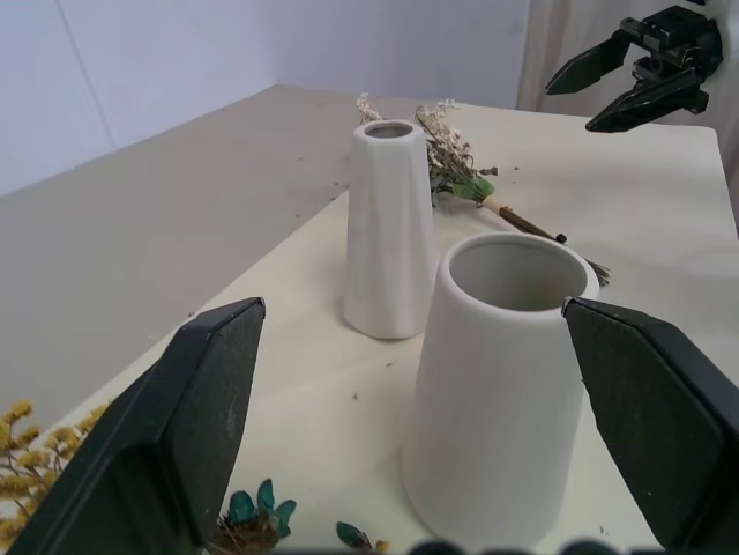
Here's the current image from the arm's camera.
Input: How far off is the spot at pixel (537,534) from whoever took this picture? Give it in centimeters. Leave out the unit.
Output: 21.1
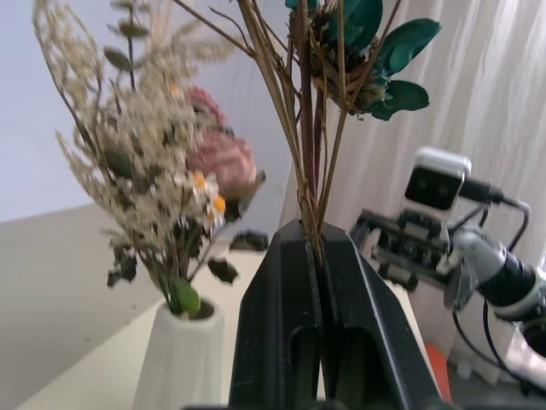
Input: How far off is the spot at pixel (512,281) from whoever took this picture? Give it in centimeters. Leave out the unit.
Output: 33.4
